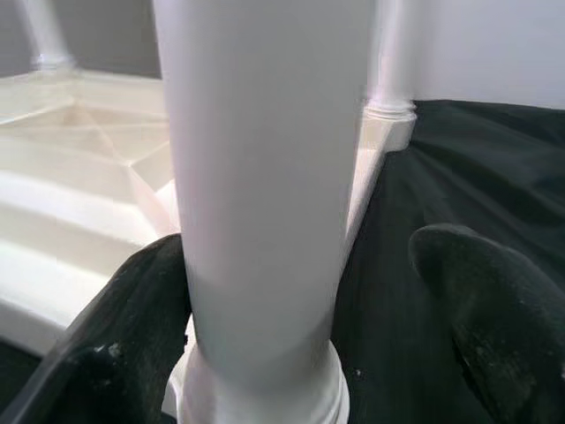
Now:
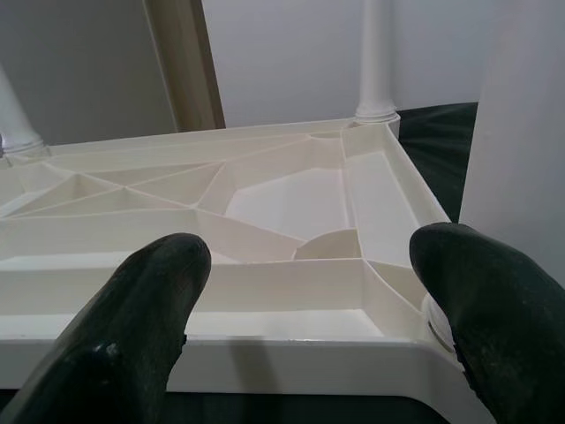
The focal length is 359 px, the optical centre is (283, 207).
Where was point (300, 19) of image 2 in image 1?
out of view
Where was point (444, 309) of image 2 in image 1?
on the gripper
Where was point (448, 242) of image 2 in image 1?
on the gripper
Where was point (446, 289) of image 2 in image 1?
on the gripper
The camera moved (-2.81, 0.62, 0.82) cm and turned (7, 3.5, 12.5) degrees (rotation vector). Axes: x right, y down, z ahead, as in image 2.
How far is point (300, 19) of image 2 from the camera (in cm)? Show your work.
Same point in image 1: out of view, so can't triangulate
Estimated depth ~ 47.7 cm
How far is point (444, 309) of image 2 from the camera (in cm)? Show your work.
Same point in image 1: it moves with the camera, so can't triangulate
Estimated depth ~ 8.9 cm
